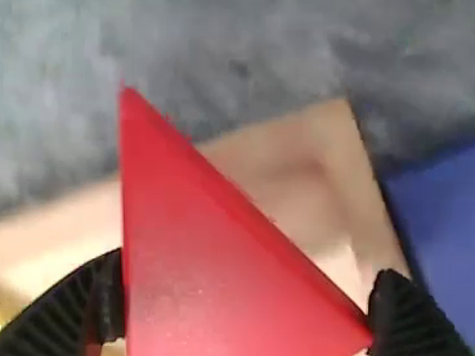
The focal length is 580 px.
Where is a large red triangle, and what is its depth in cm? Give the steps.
Pixel: (236, 321)
Edge pixels: (126, 288), (329, 280)
Size in pixels = sqrt((329 - 126)**2 + (288 - 280)**2) = 203 px
Physical size ~ 3.8 cm
Distance from the camera = focal length * physical size / size in pixels = 580 * 3.8 / 203 = 10.9 cm
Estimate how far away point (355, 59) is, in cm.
12.9
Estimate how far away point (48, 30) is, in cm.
14.1
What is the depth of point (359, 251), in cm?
13.2
